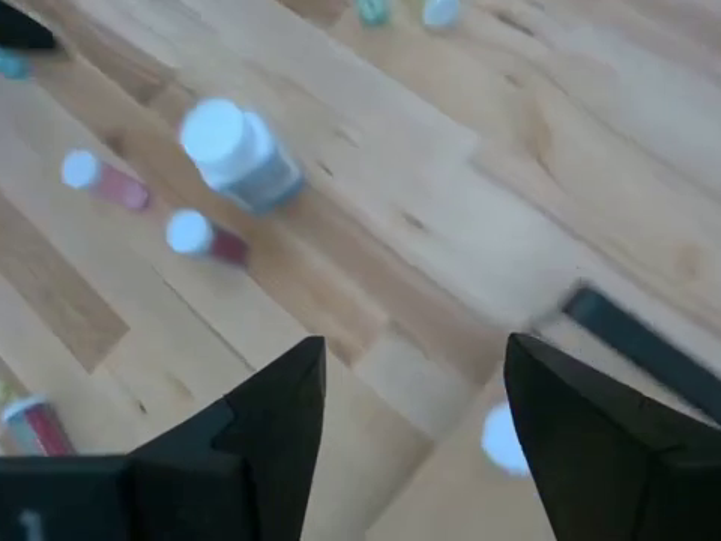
The estimated width of the white cap at (x=190, y=227) is 2.9 cm.
The true width of the white bottle at (x=250, y=170) is 4.9 cm.
The scene depth at the white bottle at (x=250, y=170) is 29.3 cm.
